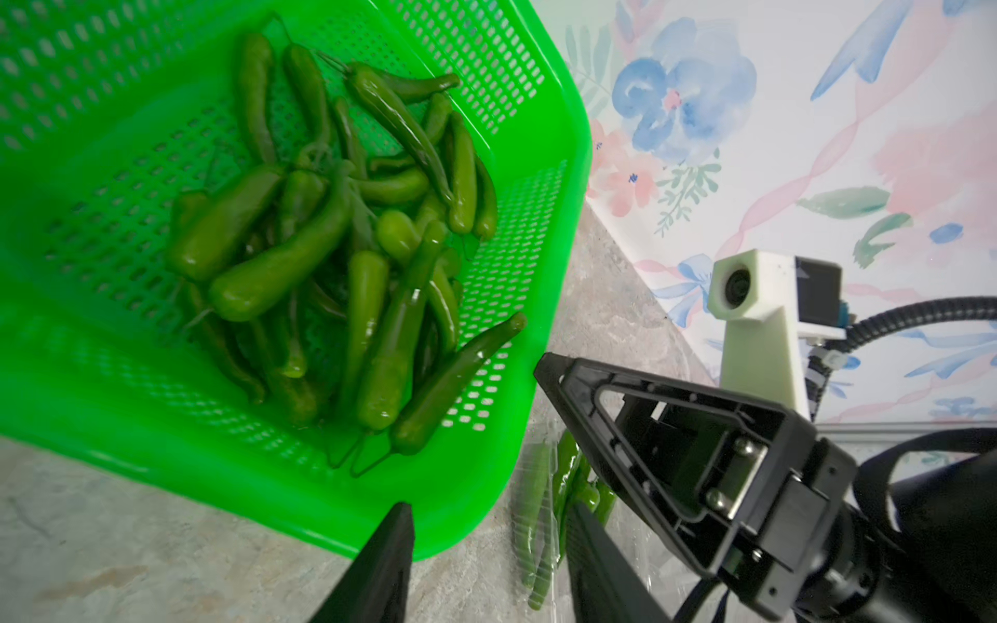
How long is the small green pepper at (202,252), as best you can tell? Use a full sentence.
The longest measurement of the small green pepper at (202,252) is around 6.7 cm.

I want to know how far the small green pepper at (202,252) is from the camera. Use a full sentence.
From the lens, the small green pepper at (202,252) is about 15.1 cm away.

